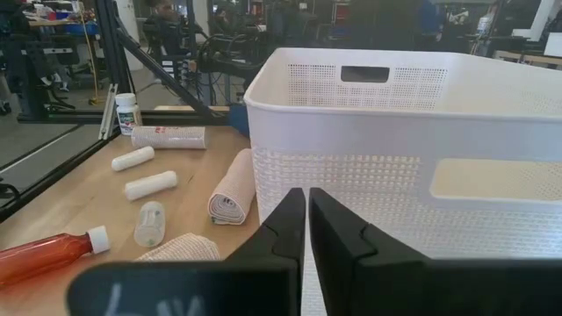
How far is the spot at pixel (315, 56) from where the picture was taken in metres? Answer in a sentence.
The spot at pixel (315, 56) lies at roughly 0.470 metres from the camera.
Give the depth of the spot at pixel (557, 124) relative to the camera. [metres] Answer in a sentence.
The estimated depth of the spot at pixel (557, 124) from the camera is 0.139 metres.
How far into the scene is the spot at pixel (364, 60), counting from the camera in metres? Answer in a sentence.
The distance between the lens and the spot at pixel (364, 60) is 0.464 metres.
From the camera's point of view, is the spot at pixel (47, 240) more than 0.23 metres away?
Yes
The spot at pixel (100, 30) — depth in metres? Answer in a sentence.
The depth of the spot at pixel (100, 30) is 0.655 metres.
